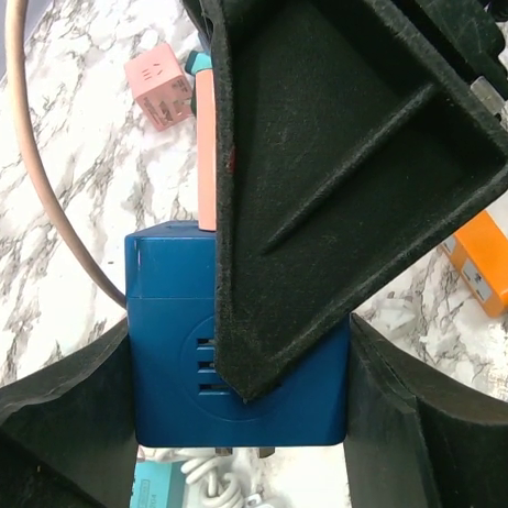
Were both items moved onto the same ray from the camera without changing their distances, which would be the occluder, the blue cube socket or the pink plug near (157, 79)?
The blue cube socket.

If this photo were printed as a transparency, would the pink plug appear on the right or left when viewed face-down?
Right.

Flicking between left and right images of a stereo camera here, which would appear to jump more: the blue cube socket or the pink plug?
The blue cube socket.

Would the centre of the photo get closer to the pink plug if the pink plug were nudged slightly leftward?
No.

